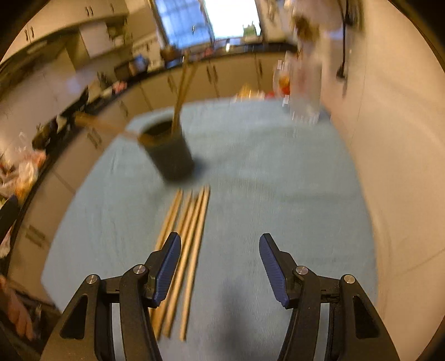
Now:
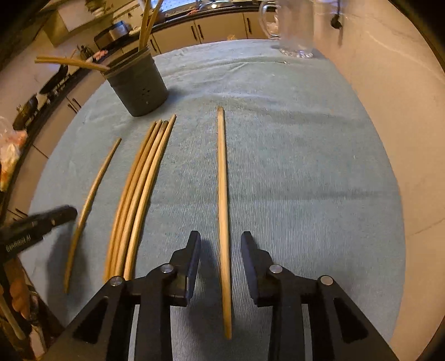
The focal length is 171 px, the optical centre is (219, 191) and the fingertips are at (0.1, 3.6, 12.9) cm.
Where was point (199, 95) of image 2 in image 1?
[222, 170]
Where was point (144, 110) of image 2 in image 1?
[173, 176]
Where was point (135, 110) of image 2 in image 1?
[165, 175]
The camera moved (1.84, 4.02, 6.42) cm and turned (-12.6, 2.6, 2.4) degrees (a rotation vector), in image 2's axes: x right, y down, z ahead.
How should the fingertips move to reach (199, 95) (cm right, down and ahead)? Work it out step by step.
Match in image 1: (222, 170)
Lens distortion: too large to triangulate
Depth by eye ≈ 22.3 cm
Right of the camera ≈ -2.9 cm
Down from the camera ≈ -14.3 cm
Offset = (right, down, depth) − fingertips = (-2.9, -14.3, 22.3) − (0.1, 3.6, 12.9) = (-3.0, -17.9, 9.4) cm
Is that point where the fingertips would close? no
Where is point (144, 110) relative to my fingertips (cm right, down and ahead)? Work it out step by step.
Match in image 1: (173, 176)
Lens distortion: too large to triangulate
Depth by eye ≈ 22.4 cm
Right of the camera ≈ -11.5 cm
Down from the camera ≈ -12.6 cm
Offset = (right, down, depth) − fingertips = (-11.5, -12.6, 22.4) − (0.1, 3.6, 12.9) = (-11.6, -16.2, 9.5) cm
Is that point where the fingertips would close? no
